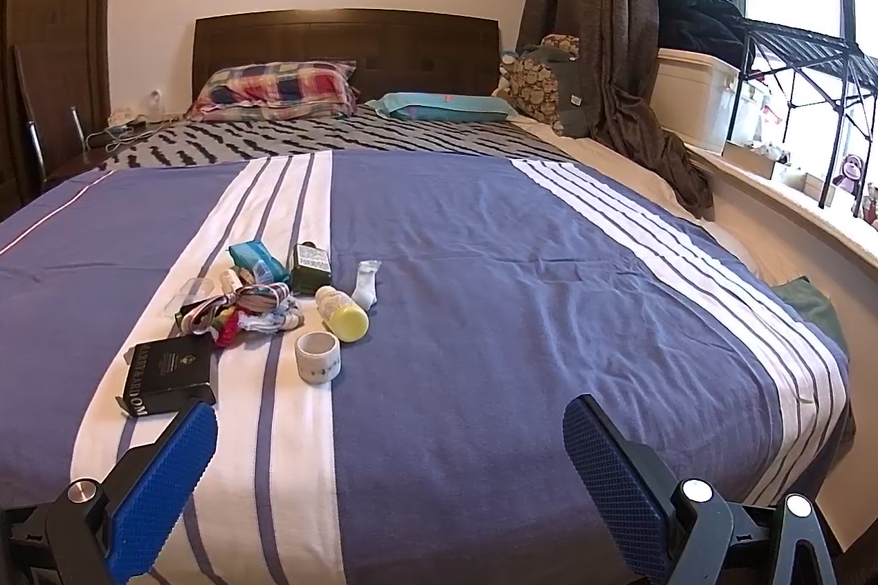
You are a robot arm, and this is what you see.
Q: Does moving the black box at x=174, y=373 to the image centre require increasing its x-coordinate?
A: yes
Q: If you kept only the pixel columns with index above width / 2, would the blue packet at x=253, y=261 still be visible?
A: no
